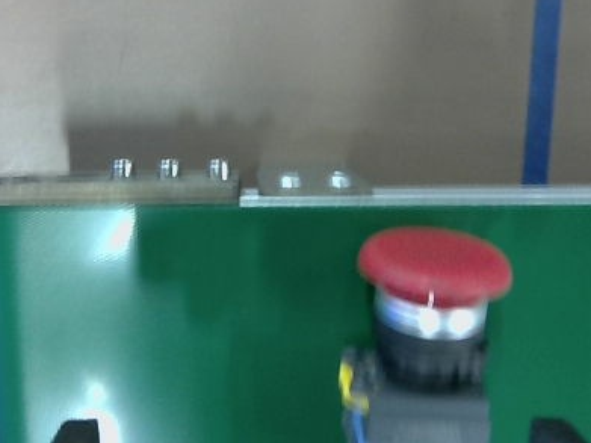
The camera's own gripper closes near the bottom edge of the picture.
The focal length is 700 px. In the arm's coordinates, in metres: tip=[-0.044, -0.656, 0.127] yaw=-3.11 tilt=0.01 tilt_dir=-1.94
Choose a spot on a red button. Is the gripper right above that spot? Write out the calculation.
Red button: at (422, 265)
Going straight down, the gripper lands at: (308, 354)
Offset right in the picture ≈ 0.032 m
Offset up in the picture ≈ 0.029 m
Picture right, in the arm's axes = (cos(yaw), sin(yaw)) = (cos(-3.11), sin(-3.11)) = (-1.000, -0.032)
Picture up, in the arm's axes = (-sin(yaw), cos(yaw)) = (0.032, -1.000)
Move = offset right × picture right + offset up × picture up = 0.032 × (-1.000, -0.032) + 0.029 × (0.032, -1.000) = (-0.031, -0.030) m
Target = tip + move = (-0.044, -0.656) + (-0.031, -0.030) = (-0.075, -0.686) m
Length of the move = √((-0.031)² + (-0.030)²) = 0.043 m
Lined up (within 0.02 m)? 0.043 ≥ 0.02, so no
